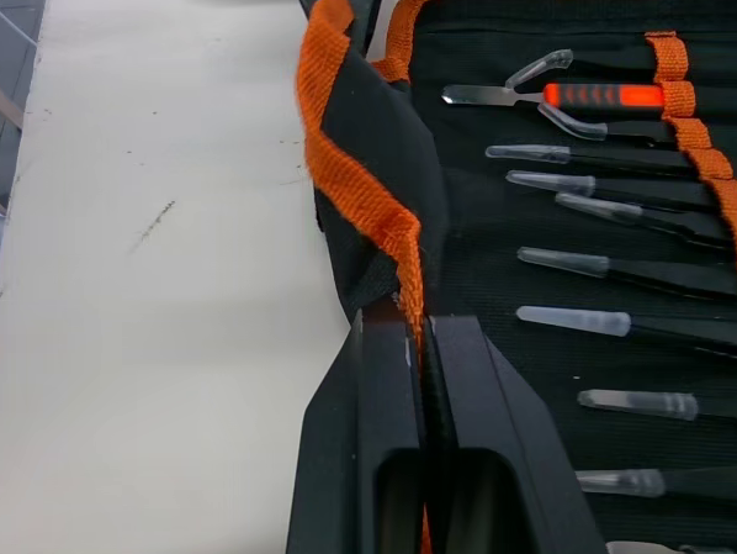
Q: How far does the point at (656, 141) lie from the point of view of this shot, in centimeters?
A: The point at (656, 141) is at a depth of 16 cm.
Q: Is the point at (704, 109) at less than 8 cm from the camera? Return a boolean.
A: false
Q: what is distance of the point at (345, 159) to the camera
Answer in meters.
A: The depth of the point at (345, 159) is 0.12 m.
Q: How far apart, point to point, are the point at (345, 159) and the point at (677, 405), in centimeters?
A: The point at (677, 405) lies at a distance from the point at (345, 159) of about 11 cm.
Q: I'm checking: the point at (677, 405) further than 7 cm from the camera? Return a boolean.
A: true
